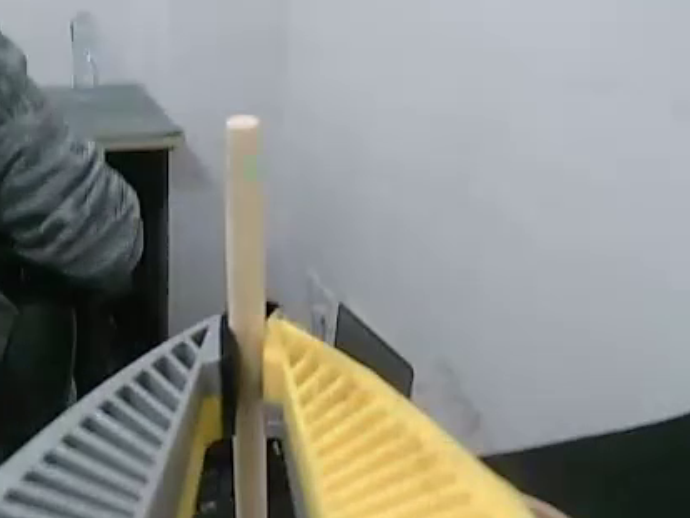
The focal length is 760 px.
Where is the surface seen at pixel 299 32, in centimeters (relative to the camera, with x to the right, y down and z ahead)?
(-8.2, -41.0, 134.4)

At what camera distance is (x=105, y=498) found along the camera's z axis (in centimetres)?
8.7

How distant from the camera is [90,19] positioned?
5.468 ft

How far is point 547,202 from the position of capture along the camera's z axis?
0.92 meters

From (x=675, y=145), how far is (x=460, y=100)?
1.032ft

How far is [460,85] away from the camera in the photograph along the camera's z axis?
3.335 feet

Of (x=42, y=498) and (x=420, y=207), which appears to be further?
(x=420, y=207)

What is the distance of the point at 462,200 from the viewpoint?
1046 mm

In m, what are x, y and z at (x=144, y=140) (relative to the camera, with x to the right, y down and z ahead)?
(-0.395, -0.232, 1.454)

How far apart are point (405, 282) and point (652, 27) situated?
0.53 m

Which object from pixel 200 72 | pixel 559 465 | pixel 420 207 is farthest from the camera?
pixel 200 72

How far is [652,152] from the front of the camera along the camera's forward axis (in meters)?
0.80

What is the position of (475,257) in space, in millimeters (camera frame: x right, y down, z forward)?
(175, -3, 1040)

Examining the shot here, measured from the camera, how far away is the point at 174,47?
1.63 m

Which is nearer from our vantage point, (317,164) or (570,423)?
(570,423)

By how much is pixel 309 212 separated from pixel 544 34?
61.5cm

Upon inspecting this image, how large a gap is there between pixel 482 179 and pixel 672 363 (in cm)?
32.0

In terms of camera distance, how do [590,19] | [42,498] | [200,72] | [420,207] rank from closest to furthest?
1. [42,498]
2. [590,19]
3. [420,207]
4. [200,72]

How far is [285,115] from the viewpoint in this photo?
1419 millimetres

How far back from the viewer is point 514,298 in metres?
0.99

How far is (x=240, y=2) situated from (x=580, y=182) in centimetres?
86.9

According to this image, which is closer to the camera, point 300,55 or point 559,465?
point 559,465

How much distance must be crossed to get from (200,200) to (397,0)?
2.129 ft
